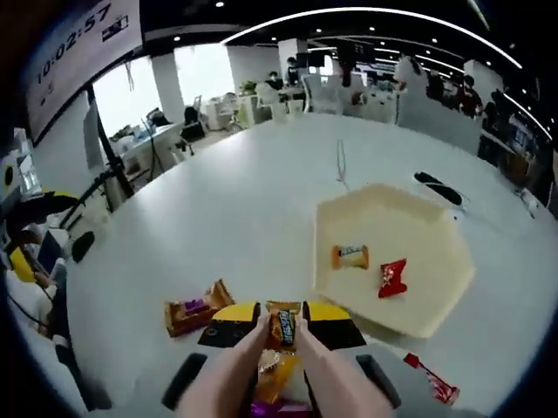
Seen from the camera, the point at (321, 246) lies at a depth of 0.20 m.
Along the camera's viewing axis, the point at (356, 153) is 0.41 m out.
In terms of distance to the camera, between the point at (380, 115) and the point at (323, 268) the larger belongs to the point at (380, 115).
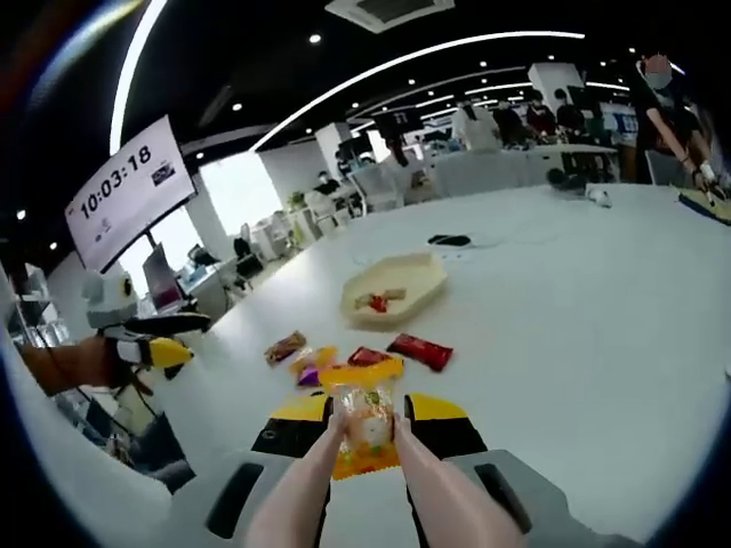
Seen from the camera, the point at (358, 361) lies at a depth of 0.33 m.
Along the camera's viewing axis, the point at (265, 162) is 5.16 m out.
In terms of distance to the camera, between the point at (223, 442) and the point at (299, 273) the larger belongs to the point at (299, 273).
